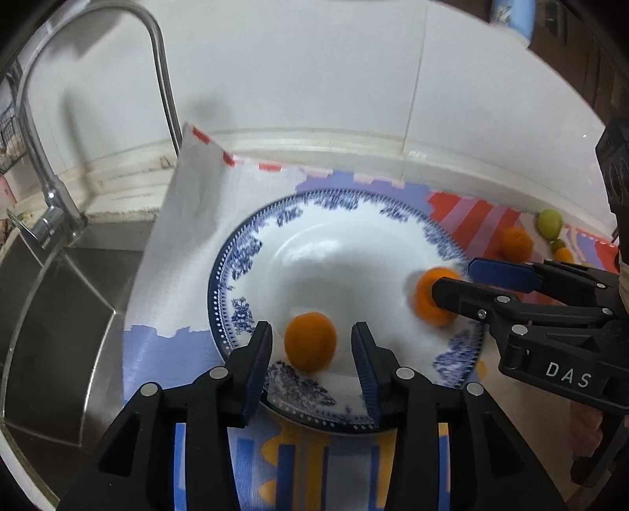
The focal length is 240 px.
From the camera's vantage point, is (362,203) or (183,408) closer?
(183,408)

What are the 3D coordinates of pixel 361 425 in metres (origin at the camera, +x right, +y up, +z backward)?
(0.027, -0.088, -0.111)

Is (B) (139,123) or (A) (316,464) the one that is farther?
(B) (139,123)

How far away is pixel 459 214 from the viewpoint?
0.825 feet

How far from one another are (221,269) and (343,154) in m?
0.181

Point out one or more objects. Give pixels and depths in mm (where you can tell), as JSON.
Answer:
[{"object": "white tiled wall", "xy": [314, 78], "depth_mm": 194}, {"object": "steel sink", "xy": [50, 306]}, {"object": "curved tap", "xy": [43, 184]}, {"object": "bigger orange", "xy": [431, 300], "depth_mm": 141}, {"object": "small orange", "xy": [311, 341], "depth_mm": 128}]

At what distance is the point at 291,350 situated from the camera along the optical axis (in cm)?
13.2

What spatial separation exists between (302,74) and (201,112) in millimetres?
126

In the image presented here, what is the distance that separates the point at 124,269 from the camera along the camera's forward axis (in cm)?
21.7

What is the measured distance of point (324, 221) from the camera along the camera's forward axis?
223 mm

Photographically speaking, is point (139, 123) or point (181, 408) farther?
point (139, 123)

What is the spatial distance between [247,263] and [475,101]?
0.305 meters

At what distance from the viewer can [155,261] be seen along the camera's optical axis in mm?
167

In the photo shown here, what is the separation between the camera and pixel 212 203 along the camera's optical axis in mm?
216

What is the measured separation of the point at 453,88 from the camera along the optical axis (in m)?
0.176

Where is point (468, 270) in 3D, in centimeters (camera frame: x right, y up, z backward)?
(14.0, -0.2, -18.2)

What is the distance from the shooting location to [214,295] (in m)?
0.160

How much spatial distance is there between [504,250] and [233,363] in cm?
27.7
